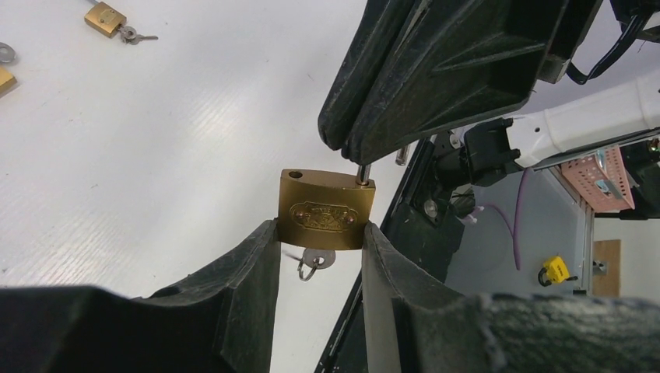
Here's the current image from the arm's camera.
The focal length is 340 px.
(1) Is the brass padlock at pixel (x=326, y=202)'s width under 0.05 m? Return JSON.
Solution: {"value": true}
(2) Find the depth of the brass padlock at pixel (x=326, y=202). Report lengths in meters. Return JSON.
Solution: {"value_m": 0.128}
